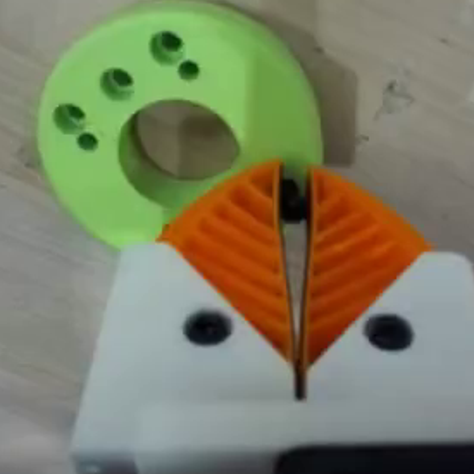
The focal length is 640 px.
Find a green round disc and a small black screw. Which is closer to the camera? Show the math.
Green round disc: pixel (178, 49), depth ≈ 18.4 cm
Small black screw: pixel (388, 331), depth ≈ 14.1 cm
Depths: 14.1 < 18.4
Closer: small black screw
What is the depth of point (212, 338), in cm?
14.5
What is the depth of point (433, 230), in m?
0.230
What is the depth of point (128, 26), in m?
0.177
